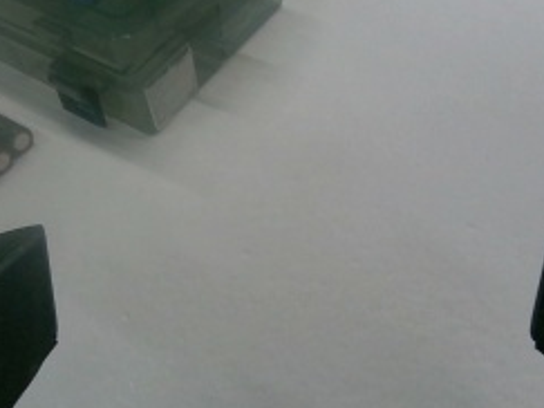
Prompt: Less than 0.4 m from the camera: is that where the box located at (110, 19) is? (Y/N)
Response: Y

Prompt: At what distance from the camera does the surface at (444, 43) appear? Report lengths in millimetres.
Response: 279

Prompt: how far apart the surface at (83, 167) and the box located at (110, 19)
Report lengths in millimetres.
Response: 72

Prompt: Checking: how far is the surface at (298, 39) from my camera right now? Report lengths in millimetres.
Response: 284

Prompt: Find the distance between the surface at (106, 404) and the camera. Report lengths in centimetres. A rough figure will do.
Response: 17

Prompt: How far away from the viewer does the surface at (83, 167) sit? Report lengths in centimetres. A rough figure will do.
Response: 23

